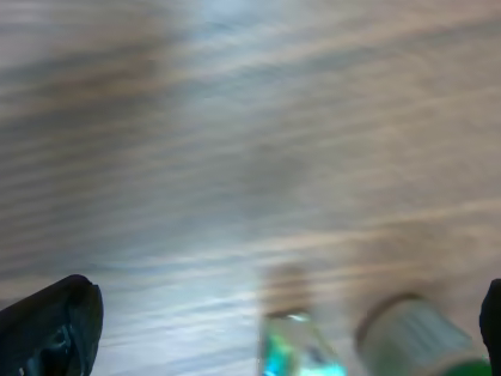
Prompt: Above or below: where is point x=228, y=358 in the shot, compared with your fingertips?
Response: below

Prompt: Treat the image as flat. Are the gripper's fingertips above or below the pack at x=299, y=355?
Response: above

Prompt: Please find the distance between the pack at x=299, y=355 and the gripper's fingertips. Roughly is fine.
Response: 5 inches

